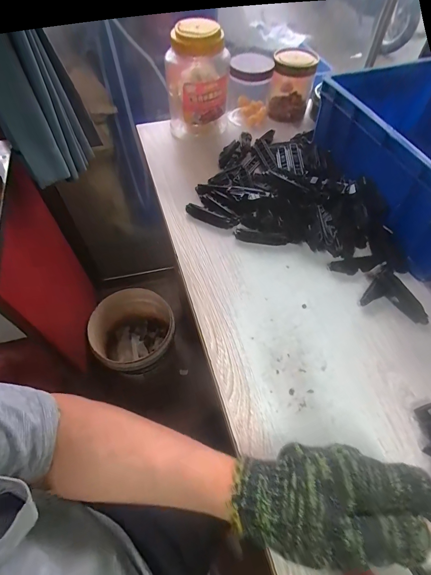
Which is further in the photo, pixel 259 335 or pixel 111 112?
pixel 111 112

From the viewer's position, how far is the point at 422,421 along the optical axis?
320mm

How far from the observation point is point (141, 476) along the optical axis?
10.58 inches

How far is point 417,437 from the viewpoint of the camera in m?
0.311

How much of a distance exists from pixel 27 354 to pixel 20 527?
0.522 m

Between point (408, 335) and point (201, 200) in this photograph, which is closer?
point (408, 335)

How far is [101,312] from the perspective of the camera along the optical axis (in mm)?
1052

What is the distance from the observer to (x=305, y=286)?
418mm

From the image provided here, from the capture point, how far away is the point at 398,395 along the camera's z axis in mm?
338

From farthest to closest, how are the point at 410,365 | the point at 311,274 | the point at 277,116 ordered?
the point at 277,116, the point at 311,274, the point at 410,365

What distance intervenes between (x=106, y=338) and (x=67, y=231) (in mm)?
453

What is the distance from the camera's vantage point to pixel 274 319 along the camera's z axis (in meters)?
0.388

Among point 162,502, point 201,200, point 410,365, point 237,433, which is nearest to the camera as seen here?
point 162,502

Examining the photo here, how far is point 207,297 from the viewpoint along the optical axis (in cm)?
40.7

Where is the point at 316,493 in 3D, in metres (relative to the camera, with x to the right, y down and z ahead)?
(0.071, 0.144, 0.214)

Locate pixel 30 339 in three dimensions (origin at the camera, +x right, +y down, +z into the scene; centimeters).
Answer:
(-38.5, 10.8, 63.4)

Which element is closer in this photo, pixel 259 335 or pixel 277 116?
pixel 259 335

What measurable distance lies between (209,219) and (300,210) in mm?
138

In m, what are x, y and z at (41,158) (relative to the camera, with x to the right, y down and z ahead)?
(-0.361, -0.267, 0.635)

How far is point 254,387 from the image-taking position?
34.1cm

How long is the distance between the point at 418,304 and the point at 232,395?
0.264m

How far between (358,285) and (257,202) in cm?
19.1

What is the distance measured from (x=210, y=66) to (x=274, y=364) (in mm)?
534
